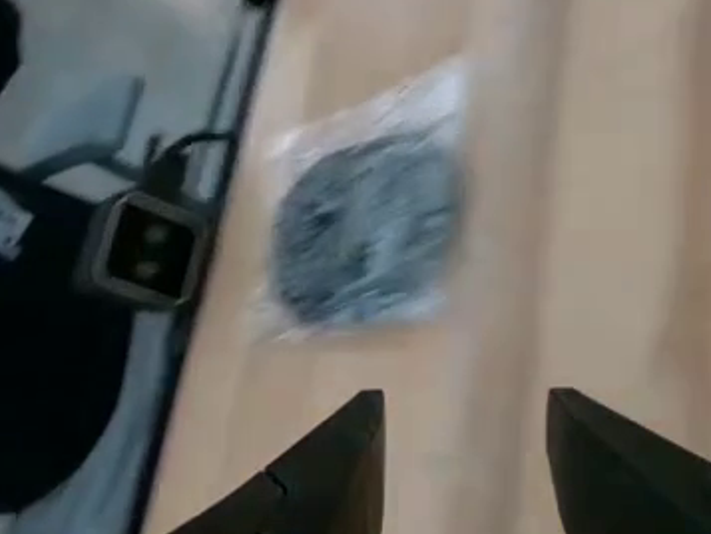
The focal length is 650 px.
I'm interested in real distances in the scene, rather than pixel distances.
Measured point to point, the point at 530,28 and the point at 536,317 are 112 millimeters apart.
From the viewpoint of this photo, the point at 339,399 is 235 millimeters away.
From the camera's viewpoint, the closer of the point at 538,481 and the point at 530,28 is the point at 538,481.
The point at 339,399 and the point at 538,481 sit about 86 millimeters from each other.
